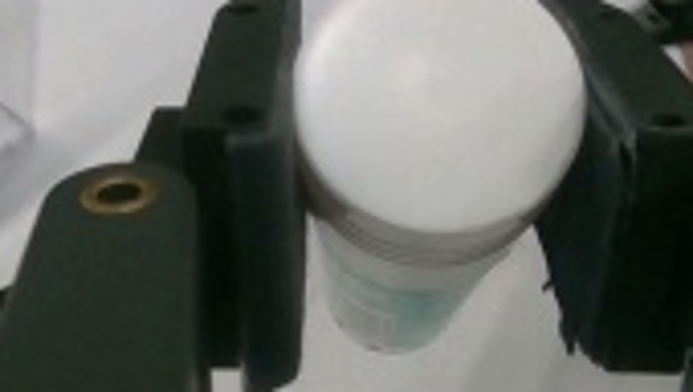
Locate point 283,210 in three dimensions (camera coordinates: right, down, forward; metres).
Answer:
(-0.006, 0.001, 0.086)

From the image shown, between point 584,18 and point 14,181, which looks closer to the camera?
point 584,18

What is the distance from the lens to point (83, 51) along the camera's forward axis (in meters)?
0.318

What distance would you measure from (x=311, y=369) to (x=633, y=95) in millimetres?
181

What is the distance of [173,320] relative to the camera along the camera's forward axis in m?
0.064

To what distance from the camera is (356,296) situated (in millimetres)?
130

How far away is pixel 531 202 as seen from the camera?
0.091 metres

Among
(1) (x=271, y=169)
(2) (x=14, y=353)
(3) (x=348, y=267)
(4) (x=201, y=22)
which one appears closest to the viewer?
(2) (x=14, y=353)

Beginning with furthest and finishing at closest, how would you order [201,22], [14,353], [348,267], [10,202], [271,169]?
[201,22] → [10,202] → [348,267] → [271,169] → [14,353]

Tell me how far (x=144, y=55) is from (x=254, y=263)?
0.829ft

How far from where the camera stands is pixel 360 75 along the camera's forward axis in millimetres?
93

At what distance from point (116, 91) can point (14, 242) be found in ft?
0.241

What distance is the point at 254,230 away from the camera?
0.281 feet

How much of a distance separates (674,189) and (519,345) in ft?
0.662

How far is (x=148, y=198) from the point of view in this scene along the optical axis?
0.077 meters

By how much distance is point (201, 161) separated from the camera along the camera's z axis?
8.4cm

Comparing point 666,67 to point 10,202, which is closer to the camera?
point 666,67

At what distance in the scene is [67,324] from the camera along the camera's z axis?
63 millimetres

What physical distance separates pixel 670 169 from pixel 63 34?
27.8cm

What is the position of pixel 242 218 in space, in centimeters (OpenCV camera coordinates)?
(-1.0, 0.2, 8.5)

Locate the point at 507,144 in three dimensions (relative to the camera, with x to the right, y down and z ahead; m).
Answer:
(0.017, -0.005, 0.091)

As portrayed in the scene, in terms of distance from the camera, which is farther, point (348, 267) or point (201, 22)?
point (201, 22)
